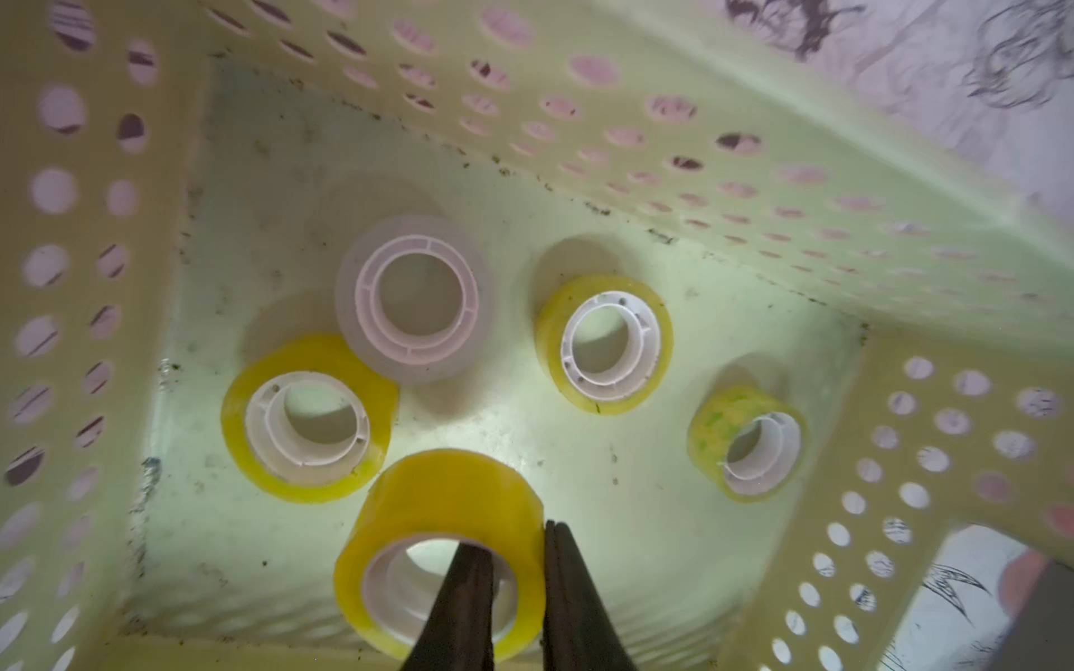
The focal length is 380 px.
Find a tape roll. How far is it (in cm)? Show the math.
Position in the image: (315, 469)
Opposite edges: (255, 484), (360, 362)
Size in pixels = sqrt((360 - 255)**2 + (484 - 362)**2) = 161 px
Actual size ~ 4.7 cm
Depth = focal length * actual size / size in pixels = 380 * 4.7 / 161 = 11.1 cm
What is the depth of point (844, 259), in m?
0.104
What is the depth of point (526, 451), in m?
0.145
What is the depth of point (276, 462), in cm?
11.7
